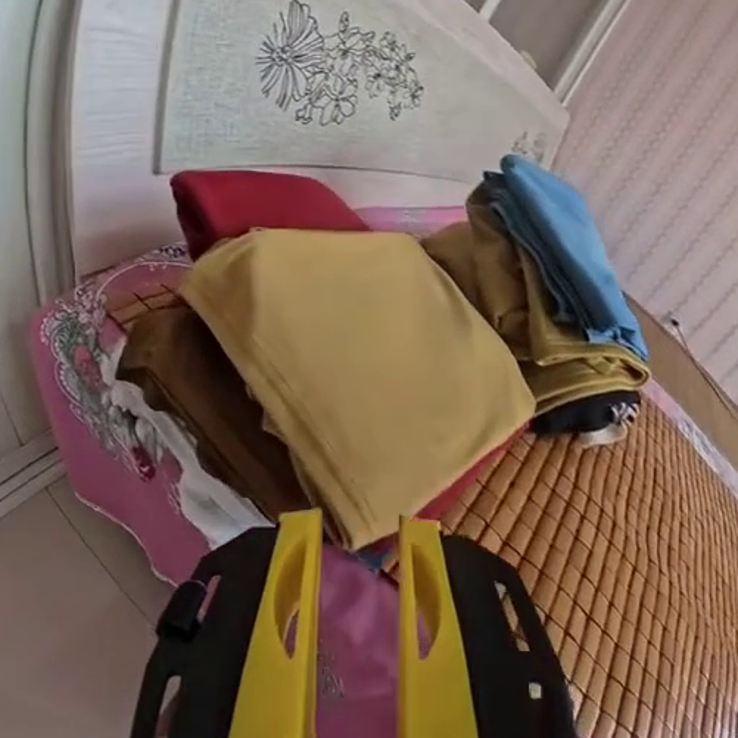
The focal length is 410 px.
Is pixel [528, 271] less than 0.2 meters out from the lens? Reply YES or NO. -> NO
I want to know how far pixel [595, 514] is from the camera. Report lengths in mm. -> 509
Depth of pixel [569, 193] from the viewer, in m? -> 0.606
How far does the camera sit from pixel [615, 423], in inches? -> 25.1
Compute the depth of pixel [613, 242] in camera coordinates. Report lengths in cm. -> 185.4
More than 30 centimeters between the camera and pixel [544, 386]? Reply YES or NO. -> YES
